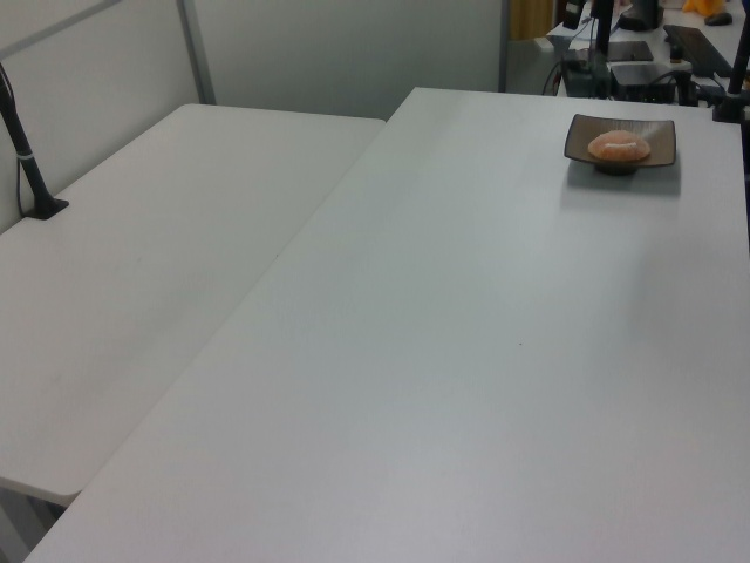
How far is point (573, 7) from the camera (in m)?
1.039
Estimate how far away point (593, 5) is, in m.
1.117
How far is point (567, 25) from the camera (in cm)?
105.7
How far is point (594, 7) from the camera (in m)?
1.118
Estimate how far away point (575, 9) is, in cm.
103.8
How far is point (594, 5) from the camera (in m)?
1.116
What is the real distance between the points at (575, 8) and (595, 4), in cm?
10.0
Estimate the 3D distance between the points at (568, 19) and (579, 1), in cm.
3.0
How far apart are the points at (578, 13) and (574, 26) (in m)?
0.019
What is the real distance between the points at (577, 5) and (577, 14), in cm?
1.6
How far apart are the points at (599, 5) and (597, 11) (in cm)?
0.9
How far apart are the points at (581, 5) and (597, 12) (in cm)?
9.5
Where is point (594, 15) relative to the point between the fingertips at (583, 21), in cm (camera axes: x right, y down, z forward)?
2.6, -1.9, 2.7
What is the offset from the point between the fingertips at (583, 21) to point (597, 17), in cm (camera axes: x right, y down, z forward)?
3.0, -1.7, 2.6
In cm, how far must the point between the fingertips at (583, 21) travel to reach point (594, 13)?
4.3
